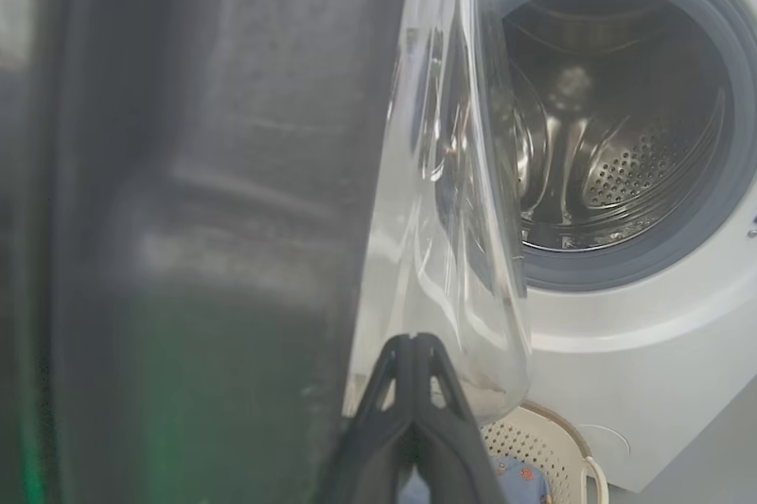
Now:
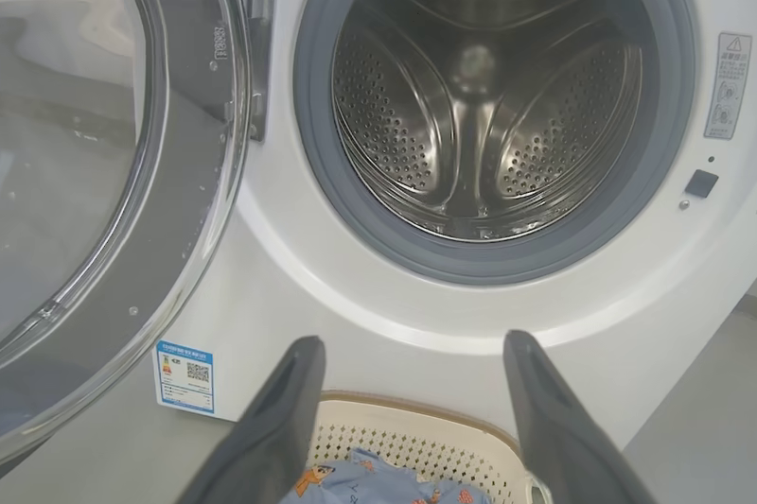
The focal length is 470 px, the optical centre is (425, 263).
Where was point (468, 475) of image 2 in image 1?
[531, 456]
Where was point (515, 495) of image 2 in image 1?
[571, 479]
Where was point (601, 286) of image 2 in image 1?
[668, 301]
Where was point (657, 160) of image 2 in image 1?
[727, 192]
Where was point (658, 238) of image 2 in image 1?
[725, 262]
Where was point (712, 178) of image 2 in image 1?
out of view
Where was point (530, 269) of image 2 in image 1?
[602, 280]
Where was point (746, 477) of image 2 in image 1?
out of view
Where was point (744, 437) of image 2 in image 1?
out of view
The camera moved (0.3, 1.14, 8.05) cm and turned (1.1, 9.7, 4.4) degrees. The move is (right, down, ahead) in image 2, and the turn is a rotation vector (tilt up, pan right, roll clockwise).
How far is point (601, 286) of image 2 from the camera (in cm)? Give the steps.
Match in image 1: (668, 301)
Lens distortion: small
Corrected for the turn = (668, 301) rotated by (-1.1, -9.7, -4.4) degrees = (577, 293)
Shift in x = 577 - 601 = -24 px
Pixels from centre = 577 - 425 = 152 px
Depth = (focal length × move right - pixels from centre × move ahead) / shift = (470 × 0.3 - 152 × 8.05) / (-24) = (141 - 1223.6) / (-24) = -1082.6 / (-24) = 45.1 cm
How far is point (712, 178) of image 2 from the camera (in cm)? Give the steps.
Match in image 1: out of view, so can't triangulate
Depth ≈ 39.7 cm
